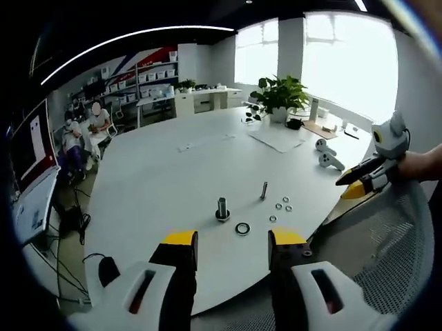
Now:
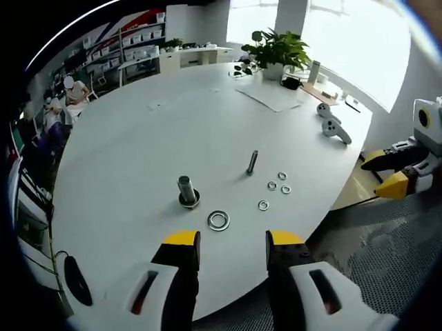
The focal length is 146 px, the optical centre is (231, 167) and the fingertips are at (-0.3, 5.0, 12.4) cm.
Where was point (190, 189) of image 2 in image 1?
[225, 207]
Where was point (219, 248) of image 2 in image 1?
[243, 247]
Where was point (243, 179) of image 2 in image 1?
[258, 202]
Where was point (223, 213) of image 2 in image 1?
[246, 224]
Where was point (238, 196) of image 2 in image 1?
[255, 213]
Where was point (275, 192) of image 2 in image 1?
[281, 210]
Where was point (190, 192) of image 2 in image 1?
[224, 209]
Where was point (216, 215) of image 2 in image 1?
[241, 225]
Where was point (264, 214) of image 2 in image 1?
[274, 224]
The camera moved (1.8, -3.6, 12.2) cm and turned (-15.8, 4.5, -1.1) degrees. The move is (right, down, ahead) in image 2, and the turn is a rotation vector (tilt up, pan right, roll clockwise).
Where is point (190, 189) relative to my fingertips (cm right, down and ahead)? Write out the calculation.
In image 1: (225, 207)
Lens distortion: small
Corrected for the turn = (225, 207) rotated by (15.8, -4.5, 1.1) degrees = (213, 166)
Disparity in x = 213 − 190 = 23 px
Pixels from centre = 213 − 231 = -18 px
Depth = (focal length × move right − pixels from centre × move ahead) ÷ disparity = (146 × 1.8 − (-18) × 12.2) ÷ 23 = (262.8 − (-219.6)) ÷ 23 = 482.4 ÷ 23 = 21.0 cm
Right of the camera ≈ -6.0 cm
Down from the camera ≈ 3.3 cm
From the fingertips = (right, down, depth) − fingertips = (-6.0, 3.3, 21.0) − (-0.3, 5.0, 12.4) = (-5.7, -1.7, 8.6) cm
Between the fingers? no
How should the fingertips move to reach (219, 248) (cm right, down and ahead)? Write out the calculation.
In image 1: (243, 247)
Lens distortion: noticeable, but triangulation still works here
Corrected for the turn = (243, 247) rotated by (15.8, -4.5, 1.1) degrees = (230, 200)
Disparity in y = 200 − 248 = -48 px
Pixels from centre = 200 − 167 = 33 px
Depth = (focal length × move down − pixels from centre × move ahead) ÷ disparity = (146 × (-3.6) − 33 × 12.2) ÷ (-48) = (-525.6 − 402.6) ÷ (-48) = -928.2 ÷ (-48) = 19.3 cm
Right of the camera ≈ -1.8 cm
Down from the camera ≈ 12.0 cm
From the fingertips = (right, down, depth) − fingertips = (-1.8, 12.0, 19.3) − (-0.3, 5.0, 12.4) = (-1.5, 7.0, 6.9) cm
Between the fingers? no
